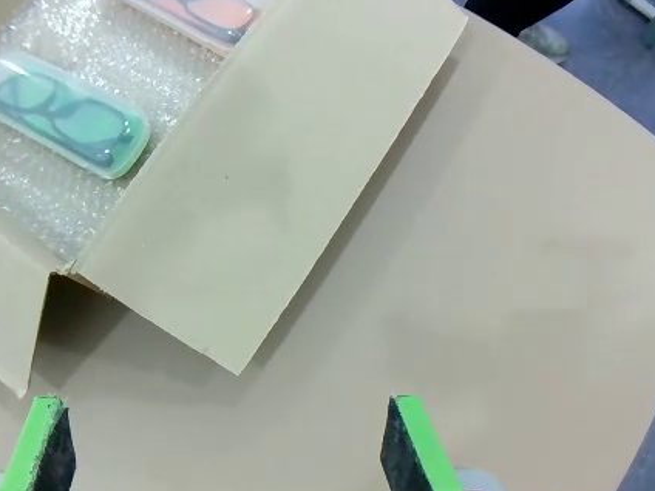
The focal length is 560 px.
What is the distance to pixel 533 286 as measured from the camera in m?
0.420

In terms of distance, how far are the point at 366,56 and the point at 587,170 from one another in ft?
0.711

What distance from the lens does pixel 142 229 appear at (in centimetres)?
32.6

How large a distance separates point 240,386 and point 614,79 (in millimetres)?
1588

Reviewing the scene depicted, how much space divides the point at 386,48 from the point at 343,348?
0.734ft

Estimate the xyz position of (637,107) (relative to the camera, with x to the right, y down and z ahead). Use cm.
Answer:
(95.1, -42.4, 149.2)

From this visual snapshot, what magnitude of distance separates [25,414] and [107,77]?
28.6 centimetres

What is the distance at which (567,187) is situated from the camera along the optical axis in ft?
1.452

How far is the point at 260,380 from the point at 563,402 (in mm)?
235

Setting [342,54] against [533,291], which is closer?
[342,54]

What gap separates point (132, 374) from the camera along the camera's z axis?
386 millimetres

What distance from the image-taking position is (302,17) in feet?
1.205

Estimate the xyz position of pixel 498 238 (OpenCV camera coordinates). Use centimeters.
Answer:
(13.5, -0.6, 42.8)

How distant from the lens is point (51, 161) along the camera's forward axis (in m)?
0.410

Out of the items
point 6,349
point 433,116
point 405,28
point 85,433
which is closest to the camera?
point 6,349

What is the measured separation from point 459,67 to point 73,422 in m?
0.430

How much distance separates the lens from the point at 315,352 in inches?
15.69

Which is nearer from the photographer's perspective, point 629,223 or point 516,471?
point 516,471

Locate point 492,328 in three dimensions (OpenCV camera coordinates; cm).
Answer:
(12.6, 6.1, 41.1)

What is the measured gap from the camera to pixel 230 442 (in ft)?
1.246

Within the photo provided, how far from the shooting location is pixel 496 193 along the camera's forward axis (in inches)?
17.20

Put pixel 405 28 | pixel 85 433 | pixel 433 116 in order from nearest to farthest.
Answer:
pixel 85 433 < pixel 405 28 < pixel 433 116

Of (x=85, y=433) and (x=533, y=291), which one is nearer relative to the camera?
(x=85, y=433)
